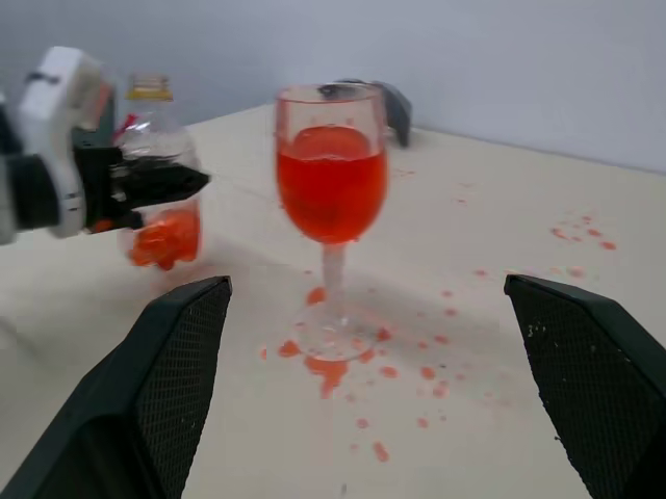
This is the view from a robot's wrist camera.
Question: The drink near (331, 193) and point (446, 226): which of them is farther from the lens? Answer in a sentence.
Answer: Comparing point (446, 226) and the drink near (331, 193), the more distant object is point (446, 226).

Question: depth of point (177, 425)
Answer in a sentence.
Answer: From the lens, point (177, 425) is about 70 mm away.

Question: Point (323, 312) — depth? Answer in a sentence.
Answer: Measured from the camera, point (323, 312) is 329 mm away.

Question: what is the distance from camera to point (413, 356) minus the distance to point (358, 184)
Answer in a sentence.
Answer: The front-to-back separation from point (358, 184) back to point (413, 356) is 69 mm.

